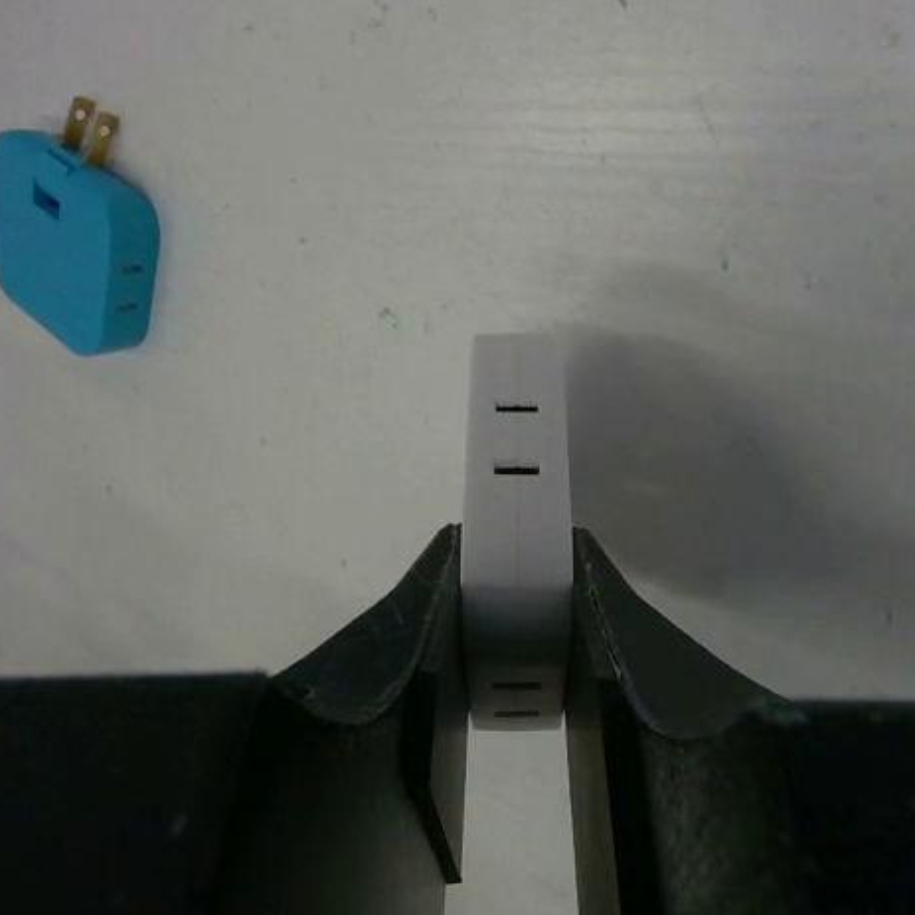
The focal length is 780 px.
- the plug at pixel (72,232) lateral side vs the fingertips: Left
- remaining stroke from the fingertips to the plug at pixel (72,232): 113 mm
